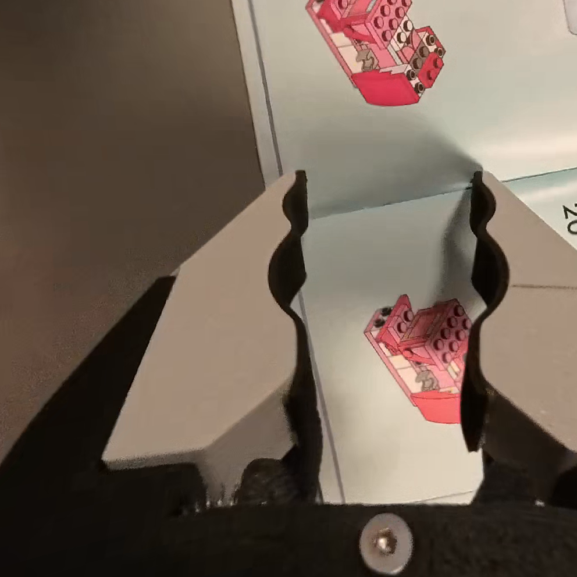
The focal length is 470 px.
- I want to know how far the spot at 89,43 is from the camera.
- 0.161 m
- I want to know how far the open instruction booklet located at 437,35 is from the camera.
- 0.135 m
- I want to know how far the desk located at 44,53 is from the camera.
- 0.165 m
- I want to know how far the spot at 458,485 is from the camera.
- 0.161 m
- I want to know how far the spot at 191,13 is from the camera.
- 0.152 m
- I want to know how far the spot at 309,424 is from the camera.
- 0.168 m
